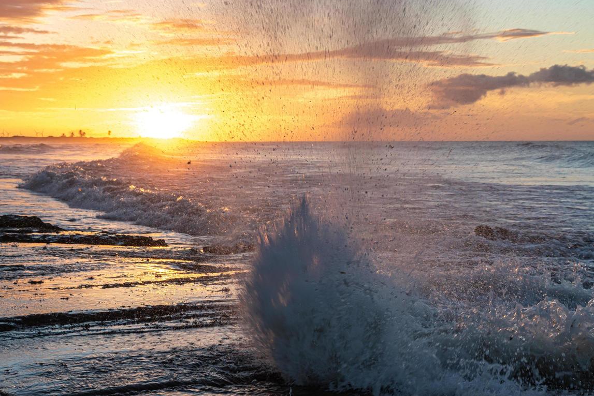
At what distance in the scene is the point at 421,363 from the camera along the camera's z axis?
5273mm

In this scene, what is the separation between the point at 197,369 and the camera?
533cm

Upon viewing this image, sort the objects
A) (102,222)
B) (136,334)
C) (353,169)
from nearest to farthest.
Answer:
(136,334), (102,222), (353,169)

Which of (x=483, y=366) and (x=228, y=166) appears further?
(x=228, y=166)

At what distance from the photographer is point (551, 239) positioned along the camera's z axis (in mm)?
14907

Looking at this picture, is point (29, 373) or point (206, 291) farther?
point (206, 291)

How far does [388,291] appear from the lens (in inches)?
226

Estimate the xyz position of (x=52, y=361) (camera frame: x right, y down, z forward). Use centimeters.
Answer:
(-237, 158, 540)

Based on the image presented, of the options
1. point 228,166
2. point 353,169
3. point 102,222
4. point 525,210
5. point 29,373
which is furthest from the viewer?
point 228,166

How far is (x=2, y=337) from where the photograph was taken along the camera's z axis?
6093 millimetres

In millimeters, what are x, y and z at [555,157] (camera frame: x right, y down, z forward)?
(28017, -4420, 63225)

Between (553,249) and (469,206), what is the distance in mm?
8164

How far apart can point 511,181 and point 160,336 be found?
32.7m

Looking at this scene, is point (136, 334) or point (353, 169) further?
point (353, 169)

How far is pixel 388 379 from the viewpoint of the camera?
5.17 m

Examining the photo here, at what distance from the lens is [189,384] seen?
5.01 m

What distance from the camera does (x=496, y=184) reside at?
33074 millimetres

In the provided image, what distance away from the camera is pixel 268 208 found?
19.5 m

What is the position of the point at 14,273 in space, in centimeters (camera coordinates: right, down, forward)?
(-476, 127, 936)

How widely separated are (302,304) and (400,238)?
9.36m

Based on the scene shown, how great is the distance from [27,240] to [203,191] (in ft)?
42.2

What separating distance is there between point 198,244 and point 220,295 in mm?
5618

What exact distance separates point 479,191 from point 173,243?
1897 centimetres
